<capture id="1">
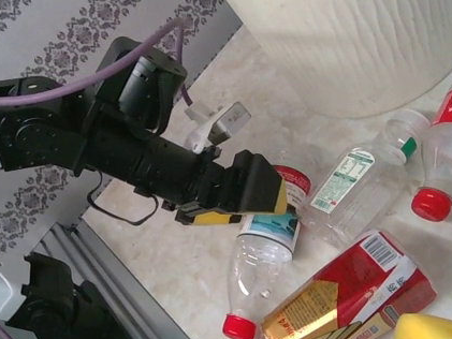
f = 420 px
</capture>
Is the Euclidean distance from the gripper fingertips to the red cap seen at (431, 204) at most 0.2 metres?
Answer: No
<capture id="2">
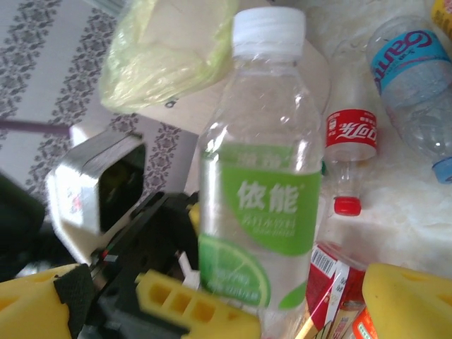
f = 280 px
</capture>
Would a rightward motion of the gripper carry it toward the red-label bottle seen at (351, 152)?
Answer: Yes
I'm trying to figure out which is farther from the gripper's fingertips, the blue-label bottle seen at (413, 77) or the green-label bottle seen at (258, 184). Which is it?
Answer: blue-label bottle
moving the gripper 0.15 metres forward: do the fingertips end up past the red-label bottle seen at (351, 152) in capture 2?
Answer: No
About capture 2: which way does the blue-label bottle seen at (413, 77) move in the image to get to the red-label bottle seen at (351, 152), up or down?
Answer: down
